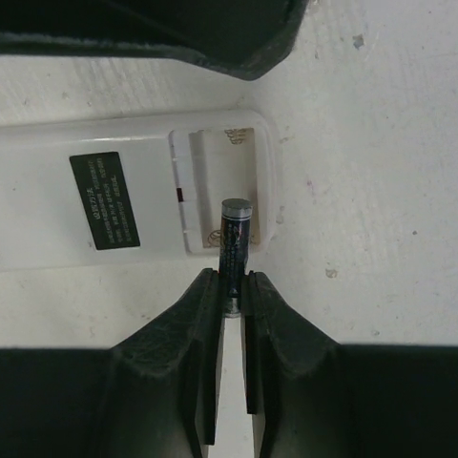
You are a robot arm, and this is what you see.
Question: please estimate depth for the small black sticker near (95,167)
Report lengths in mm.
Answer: 140 millimeters

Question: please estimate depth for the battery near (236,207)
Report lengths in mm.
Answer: 131 millimeters

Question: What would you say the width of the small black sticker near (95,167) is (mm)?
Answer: 17 millimeters

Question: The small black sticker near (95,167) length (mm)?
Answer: 36 millimeters

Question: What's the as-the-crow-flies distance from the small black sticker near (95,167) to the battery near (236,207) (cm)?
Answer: 5.0 centimeters

